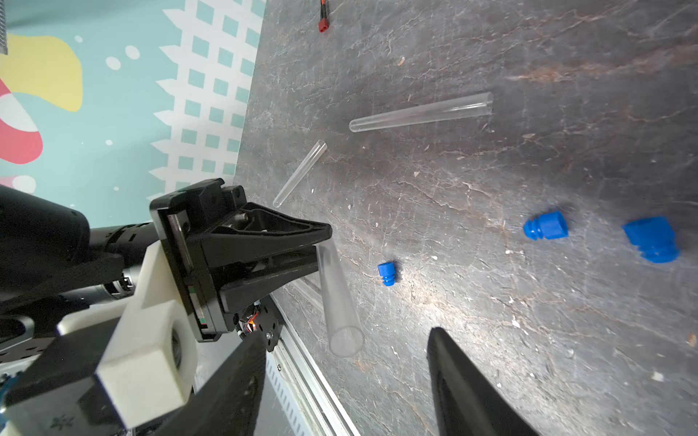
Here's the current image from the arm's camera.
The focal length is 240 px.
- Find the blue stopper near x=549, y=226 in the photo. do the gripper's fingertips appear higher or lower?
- lower
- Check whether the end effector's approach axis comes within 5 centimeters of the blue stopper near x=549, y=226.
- no
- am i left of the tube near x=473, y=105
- yes
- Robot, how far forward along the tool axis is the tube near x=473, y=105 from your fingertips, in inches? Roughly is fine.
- ~6 inches
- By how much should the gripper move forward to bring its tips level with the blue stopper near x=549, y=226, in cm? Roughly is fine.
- ~7 centimeters
